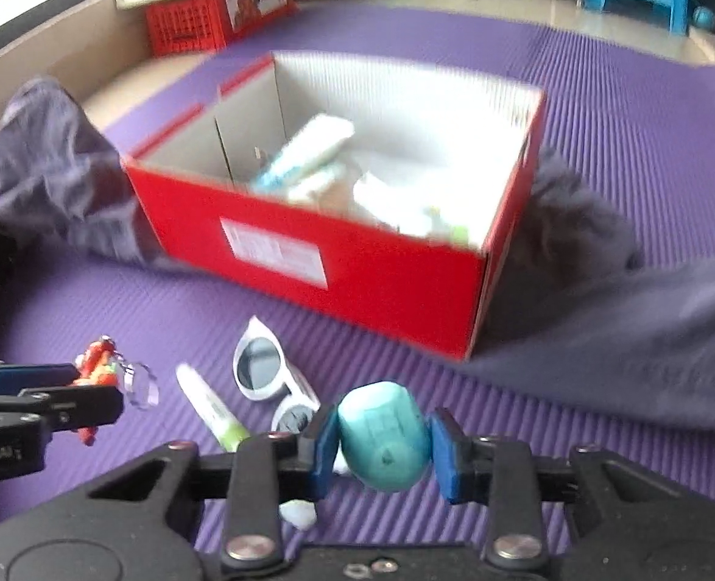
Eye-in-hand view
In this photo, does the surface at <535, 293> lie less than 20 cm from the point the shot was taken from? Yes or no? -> no
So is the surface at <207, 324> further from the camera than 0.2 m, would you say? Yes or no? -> yes
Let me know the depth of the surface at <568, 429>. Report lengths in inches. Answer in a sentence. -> From the viewpoint of this photo, the surface at <568, 429> is 10.3 in away.
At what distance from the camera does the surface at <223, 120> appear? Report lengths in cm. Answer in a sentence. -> The surface at <223, 120> is at a depth of 39.8 cm.
